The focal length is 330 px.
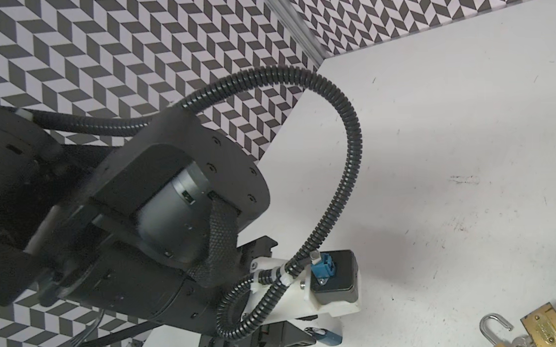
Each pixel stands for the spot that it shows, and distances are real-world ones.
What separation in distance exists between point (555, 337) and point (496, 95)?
28.1cm

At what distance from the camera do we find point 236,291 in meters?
0.252

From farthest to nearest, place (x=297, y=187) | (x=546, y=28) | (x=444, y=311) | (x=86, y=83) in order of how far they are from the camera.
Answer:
1. (x=86, y=83)
2. (x=297, y=187)
3. (x=546, y=28)
4. (x=444, y=311)

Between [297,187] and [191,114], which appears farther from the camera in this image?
[297,187]

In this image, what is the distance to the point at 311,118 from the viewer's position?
0.715 meters

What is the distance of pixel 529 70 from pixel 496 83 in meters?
0.039

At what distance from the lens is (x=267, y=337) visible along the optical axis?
261mm

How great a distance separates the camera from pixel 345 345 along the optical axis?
32.7 centimetres

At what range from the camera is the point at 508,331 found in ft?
0.684

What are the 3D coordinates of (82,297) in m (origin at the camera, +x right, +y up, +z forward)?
(-0.101, -0.065, 0.212)

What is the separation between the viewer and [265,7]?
2.839ft

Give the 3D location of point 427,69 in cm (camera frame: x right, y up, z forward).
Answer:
(23.1, 15.6, 50.0)

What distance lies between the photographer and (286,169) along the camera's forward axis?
2.192 feet

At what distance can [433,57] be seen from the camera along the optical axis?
0.507 meters

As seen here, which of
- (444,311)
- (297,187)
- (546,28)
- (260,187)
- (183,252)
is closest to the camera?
(183,252)

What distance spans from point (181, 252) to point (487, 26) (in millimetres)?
497

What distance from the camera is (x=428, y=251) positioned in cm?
31.1

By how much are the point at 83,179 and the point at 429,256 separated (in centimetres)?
27.3

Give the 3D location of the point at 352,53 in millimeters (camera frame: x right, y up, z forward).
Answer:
(167, 246, 753)

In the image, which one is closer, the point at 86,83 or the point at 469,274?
the point at 469,274

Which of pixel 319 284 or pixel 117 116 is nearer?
pixel 319 284

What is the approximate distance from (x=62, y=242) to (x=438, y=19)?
0.617 m

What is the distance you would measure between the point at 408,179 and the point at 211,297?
26.4cm
